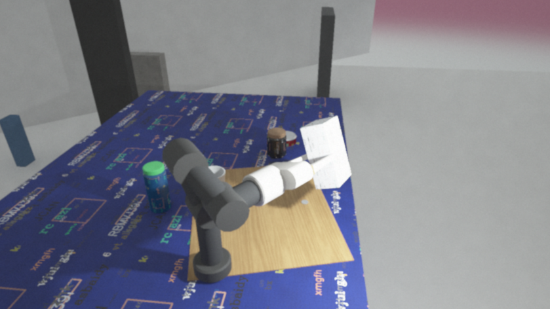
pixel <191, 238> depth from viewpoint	93.1 cm
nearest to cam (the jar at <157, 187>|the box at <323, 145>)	the box
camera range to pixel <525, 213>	218.8 cm
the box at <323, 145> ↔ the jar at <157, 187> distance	47.4 cm
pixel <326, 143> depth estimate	82.6 cm
